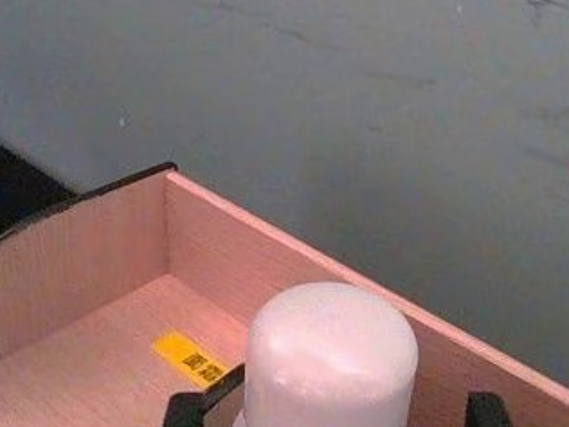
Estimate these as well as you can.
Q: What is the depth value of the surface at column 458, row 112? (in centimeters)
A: 30.6
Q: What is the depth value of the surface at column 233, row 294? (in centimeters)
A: 30.6
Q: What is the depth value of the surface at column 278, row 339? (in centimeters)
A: 14.2
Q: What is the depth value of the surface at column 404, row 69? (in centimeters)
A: 31.6
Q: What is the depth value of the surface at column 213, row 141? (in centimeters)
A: 42.9
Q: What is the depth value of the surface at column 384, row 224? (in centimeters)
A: 36.0
